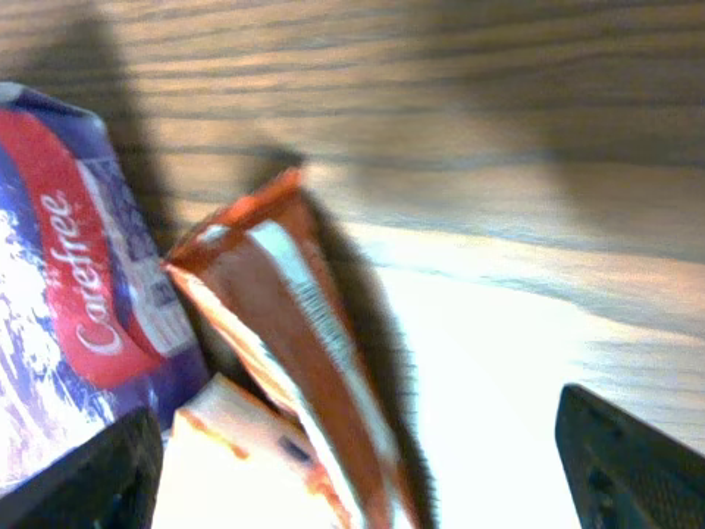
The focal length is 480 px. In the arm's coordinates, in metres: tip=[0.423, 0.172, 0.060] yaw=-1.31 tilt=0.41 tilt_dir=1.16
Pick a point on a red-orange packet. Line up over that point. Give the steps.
Red-orange packet: at (246, 265)
Where the gripper would land: (410, 333)
Offset right in the image ≈ -0.042 m
Offset up in the image ≈ 0.026 m
Image right, in the arm's axes = (cos(yaw), sin(yaw)) = (cos(-1.31), sin(-1.31)) = (0.258, -0.966)
Image up, in the arm's axes = (-sin(yaw), cos(yaw)) = (0.966, 0.258)
Move = offset right · image right + offset up · image up = -0.042 · (0.258, -0.966) + 0.026 · (0.966, 0.258) = (0.014, 0.047) m
Goal = tip + move = (0.423, 0.172) + (0.014, 0.047) = (0.437, 0.219) m
Length of the move = √(0.014² + 0.047²) = 0.049 m
Lined up before the move (within 0.02 m)? 0.049 ≥ 0.02, so no
